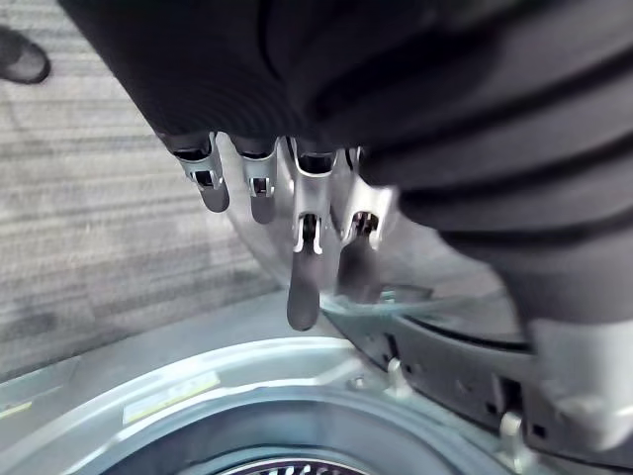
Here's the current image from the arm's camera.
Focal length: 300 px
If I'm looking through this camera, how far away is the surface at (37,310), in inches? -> 18.6 inches
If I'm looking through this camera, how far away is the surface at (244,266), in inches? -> 24.9 inches
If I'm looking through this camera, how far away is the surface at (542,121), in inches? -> 2.1 inches
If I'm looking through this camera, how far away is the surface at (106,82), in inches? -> 19.5 inches
